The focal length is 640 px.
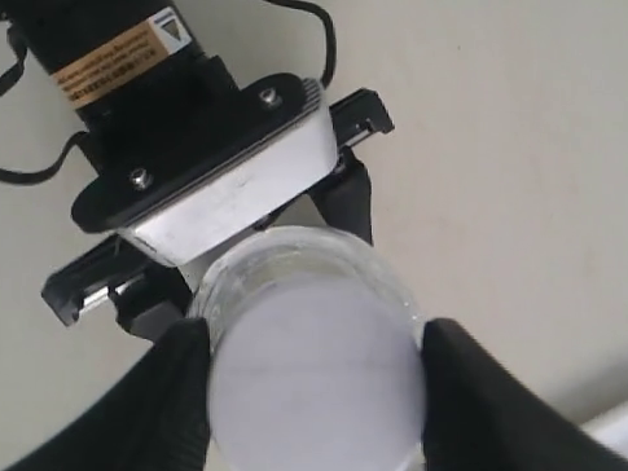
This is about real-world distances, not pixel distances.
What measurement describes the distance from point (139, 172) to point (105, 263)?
0.10m

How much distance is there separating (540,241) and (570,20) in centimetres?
13.2

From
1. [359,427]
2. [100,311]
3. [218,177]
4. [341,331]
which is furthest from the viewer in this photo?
[100,311]

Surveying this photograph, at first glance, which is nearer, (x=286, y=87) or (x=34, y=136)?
(x=286, y=87)

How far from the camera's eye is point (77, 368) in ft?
1.12

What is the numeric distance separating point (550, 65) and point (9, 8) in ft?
0.93

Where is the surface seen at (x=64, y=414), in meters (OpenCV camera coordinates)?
(-0.129, 0.092, 0.340)

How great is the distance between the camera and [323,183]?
0.28 meters

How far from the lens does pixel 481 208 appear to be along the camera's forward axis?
356 millimetres

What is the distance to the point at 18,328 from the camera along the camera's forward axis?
343 mm

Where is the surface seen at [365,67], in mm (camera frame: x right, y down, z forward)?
(30, -97, 362)

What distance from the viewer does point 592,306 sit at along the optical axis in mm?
351

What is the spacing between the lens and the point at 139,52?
235 millimetres

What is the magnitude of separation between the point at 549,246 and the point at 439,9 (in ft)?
0.49

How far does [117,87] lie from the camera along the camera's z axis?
0.778 ft

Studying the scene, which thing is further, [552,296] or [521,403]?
[552,296]

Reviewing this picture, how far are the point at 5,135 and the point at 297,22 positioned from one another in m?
0.17

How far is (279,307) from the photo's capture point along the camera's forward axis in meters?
0.10

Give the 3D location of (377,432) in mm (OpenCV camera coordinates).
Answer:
(8, 24, 81)

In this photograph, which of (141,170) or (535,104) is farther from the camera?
(535,104)

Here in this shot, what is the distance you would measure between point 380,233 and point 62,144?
18.3 cm

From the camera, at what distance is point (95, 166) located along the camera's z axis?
241mm

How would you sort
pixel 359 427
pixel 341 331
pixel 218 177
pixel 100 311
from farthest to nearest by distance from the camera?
pixel 100 311 > pixel 218 177 > pixel 341 331 > pixel 359 427
